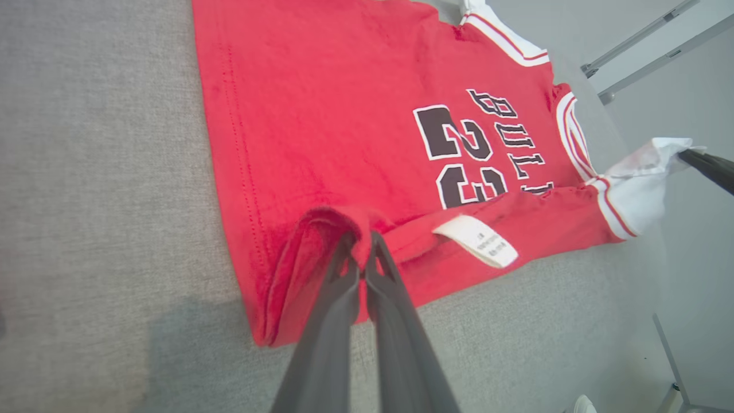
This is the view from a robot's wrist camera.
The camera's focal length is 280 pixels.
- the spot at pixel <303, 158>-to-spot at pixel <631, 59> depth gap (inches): 29.8
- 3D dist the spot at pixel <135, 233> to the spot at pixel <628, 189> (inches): 14.7
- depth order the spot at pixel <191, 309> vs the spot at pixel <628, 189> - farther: spot at pixel <628, 189>
